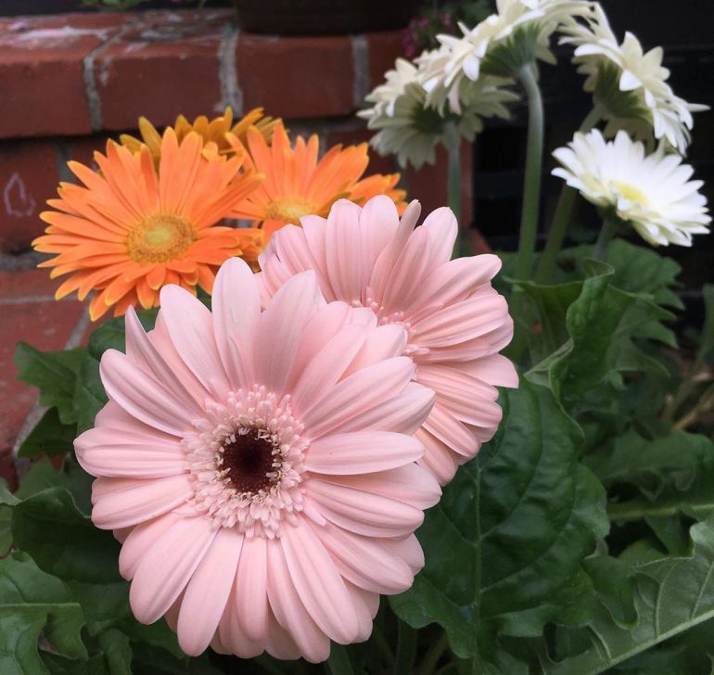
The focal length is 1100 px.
The estimated width of the pink gerbera daisy @ <261, 467> is 4 inches.
In the depth comparison of the pink gerbera daisy @ <261, 467> and the white gerbera daisy @ <636, 185>, the closer one is the pink gerbera daisy.
Measured from the camera, the green flower stem @ <528, 202> is 20 inches away.
